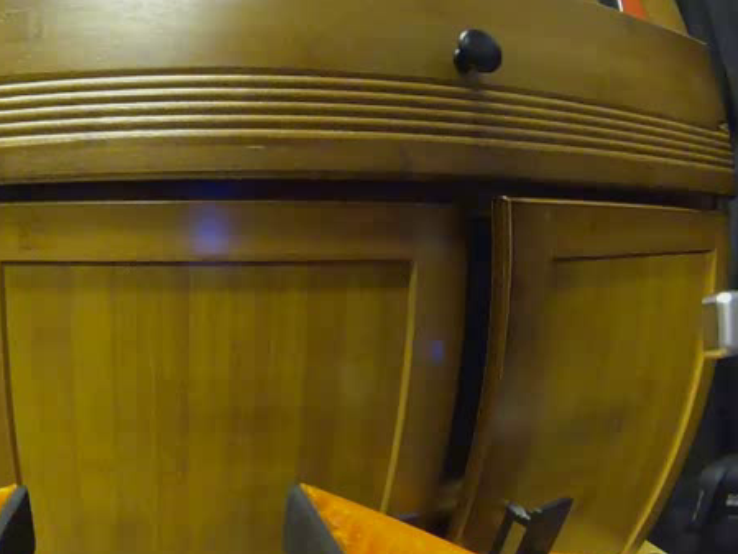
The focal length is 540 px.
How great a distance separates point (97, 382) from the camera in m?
0.216

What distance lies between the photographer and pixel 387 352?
0.264 metres

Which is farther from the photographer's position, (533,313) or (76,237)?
(533,313)

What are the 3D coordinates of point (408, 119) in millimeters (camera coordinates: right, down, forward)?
(23, -83, 244)

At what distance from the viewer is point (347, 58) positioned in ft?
0.754

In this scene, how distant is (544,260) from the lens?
0.898 feet

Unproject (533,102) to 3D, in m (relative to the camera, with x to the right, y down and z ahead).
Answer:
(0.098, -0.102, 0.268)

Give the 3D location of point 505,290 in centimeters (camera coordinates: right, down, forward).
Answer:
(7.2, 0.8, 26.6)

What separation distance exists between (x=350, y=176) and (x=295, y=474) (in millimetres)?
171

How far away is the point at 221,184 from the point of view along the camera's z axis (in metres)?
0.225

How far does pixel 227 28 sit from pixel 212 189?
3.39 inches

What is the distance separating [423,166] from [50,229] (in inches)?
6.93

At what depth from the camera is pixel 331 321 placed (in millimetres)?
250

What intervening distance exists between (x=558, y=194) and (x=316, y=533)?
9.37 inches

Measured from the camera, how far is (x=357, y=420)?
26.5 centimetres

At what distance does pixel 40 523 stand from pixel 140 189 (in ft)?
0.695

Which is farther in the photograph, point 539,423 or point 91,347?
point 539,423

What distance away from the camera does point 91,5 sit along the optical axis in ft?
0.610

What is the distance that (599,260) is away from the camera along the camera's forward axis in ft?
0.961

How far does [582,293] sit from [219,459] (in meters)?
0.222

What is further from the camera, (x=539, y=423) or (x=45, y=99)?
(x=539, y=423)
